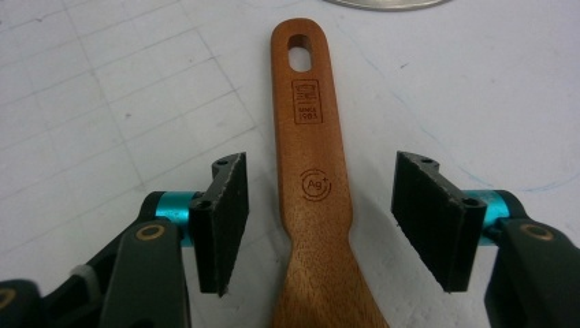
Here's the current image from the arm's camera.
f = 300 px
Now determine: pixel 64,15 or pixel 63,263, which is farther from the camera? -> pixel 64,15
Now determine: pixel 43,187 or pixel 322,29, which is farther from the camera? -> pixel 322,29
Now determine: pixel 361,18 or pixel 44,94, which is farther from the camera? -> pixel 361,18
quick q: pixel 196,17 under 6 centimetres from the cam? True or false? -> false
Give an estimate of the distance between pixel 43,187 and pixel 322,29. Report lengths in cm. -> 13 centimetres
